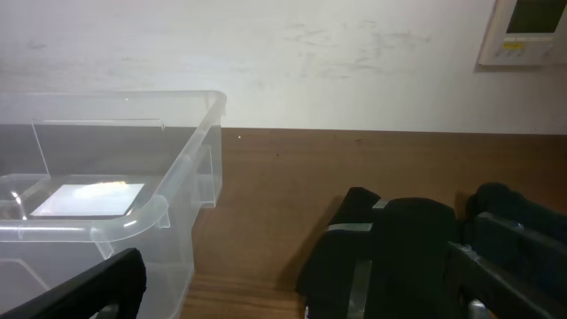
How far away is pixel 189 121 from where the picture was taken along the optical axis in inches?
15.86

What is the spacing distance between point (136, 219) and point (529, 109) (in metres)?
0.713

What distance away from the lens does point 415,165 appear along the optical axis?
494 millimetres

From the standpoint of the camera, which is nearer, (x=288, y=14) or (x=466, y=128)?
(x=288, y=14)

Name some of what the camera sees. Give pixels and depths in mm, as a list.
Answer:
- black garment (389, 248): 259 mm

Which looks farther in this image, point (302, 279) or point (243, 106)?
point (243, 106)

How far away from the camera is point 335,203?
1.326ft

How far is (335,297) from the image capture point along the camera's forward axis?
0.231 m

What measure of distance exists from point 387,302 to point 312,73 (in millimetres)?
444

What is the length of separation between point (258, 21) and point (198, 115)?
0.797 feet

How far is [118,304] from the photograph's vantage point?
0.244ft

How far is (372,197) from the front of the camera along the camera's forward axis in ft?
1.152

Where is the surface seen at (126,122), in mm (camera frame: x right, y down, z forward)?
(-221, -51, 409)

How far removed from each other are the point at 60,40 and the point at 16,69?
137 mm

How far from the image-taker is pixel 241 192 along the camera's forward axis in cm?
42.7

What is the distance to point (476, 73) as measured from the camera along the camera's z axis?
0.541 metres

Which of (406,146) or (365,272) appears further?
(406,146)

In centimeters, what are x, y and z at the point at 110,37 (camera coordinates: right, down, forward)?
(-33.6, -23.8, 56.1)
